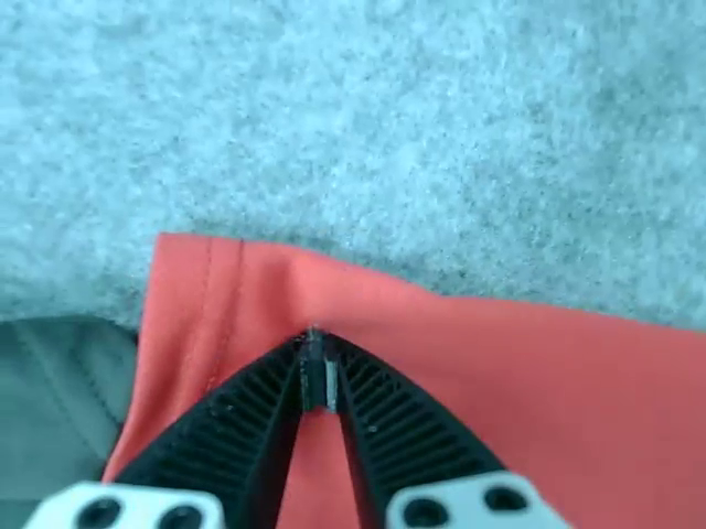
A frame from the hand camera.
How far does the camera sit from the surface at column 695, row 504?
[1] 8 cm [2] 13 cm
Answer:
[2]
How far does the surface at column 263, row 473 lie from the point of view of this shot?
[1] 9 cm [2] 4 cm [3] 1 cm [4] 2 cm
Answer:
[1]
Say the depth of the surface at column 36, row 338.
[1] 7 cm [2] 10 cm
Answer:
[2]
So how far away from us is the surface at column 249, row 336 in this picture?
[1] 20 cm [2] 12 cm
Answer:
[2]
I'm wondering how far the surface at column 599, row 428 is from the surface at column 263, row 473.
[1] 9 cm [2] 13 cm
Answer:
[1]
